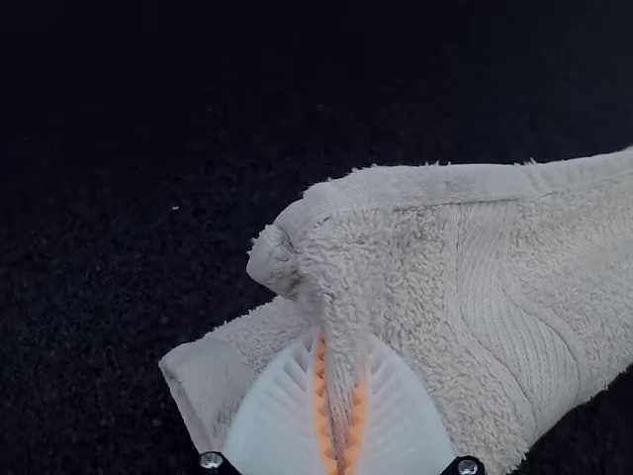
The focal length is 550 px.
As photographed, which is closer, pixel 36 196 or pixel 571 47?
pixel 36 196

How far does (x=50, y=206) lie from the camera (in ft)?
0.64

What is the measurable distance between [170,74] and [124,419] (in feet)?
0.55

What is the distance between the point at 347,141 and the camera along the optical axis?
0.24 metres

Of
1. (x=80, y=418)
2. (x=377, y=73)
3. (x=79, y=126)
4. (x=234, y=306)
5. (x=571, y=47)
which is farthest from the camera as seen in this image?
(x=571, y=47)

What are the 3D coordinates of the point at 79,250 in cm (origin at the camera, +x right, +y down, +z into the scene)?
(-10.3, 0.1, 18.8)

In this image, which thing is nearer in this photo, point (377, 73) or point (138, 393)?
point (138, 393)

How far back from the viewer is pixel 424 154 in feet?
0.82

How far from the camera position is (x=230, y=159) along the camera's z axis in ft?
0.74

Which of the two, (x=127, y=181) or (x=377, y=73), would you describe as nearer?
(x=127, y=181)

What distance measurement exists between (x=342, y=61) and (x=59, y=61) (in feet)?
0.52

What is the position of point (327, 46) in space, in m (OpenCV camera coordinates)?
(-0.010, -0.111, 0.282)

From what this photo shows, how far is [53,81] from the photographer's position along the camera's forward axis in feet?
0.76

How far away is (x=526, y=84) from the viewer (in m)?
0.30

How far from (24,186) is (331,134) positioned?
0.475ft

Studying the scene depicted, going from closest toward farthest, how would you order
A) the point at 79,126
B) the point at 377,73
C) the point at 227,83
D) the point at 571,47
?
1. the point at 79,126
2. the point at 227,83
3. the point at 377,73
4. the point at 571,47

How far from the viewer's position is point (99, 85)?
0.23 metres

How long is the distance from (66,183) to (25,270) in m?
0.04

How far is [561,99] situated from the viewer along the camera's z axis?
30.7 cm

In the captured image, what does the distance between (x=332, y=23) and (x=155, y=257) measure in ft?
0.59

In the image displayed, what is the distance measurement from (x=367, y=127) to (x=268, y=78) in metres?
0.06

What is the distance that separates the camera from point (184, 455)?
0.520 feet

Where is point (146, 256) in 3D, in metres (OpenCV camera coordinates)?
(-0.075, 0.004, 0.194)
